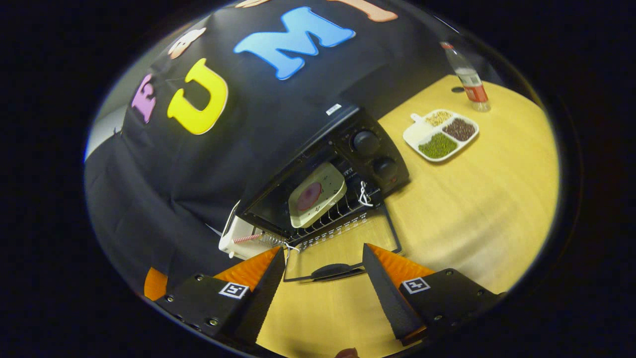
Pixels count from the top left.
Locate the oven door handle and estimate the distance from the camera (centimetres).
(330, 270), 22 cm
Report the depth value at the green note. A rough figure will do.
I'd need a view that shows the green note, and this one doesn't.
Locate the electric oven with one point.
(348, 149)
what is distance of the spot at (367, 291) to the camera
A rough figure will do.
19 cm, roughly.
